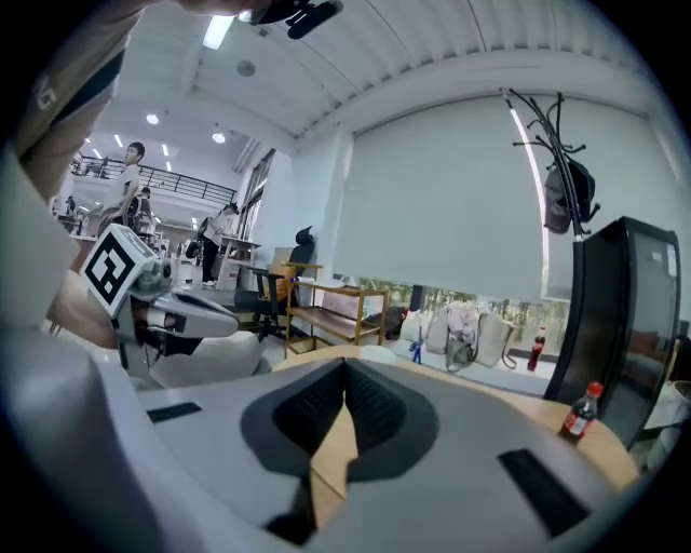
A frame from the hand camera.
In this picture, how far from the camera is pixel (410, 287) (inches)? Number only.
51.2
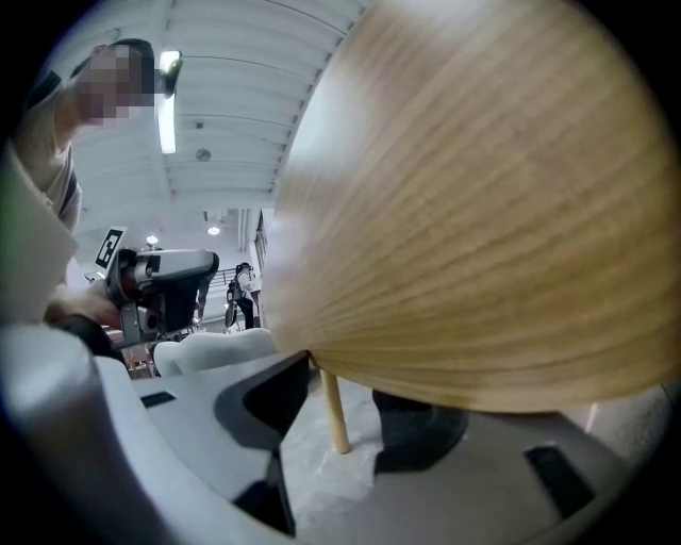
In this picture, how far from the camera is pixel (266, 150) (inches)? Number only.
81.2
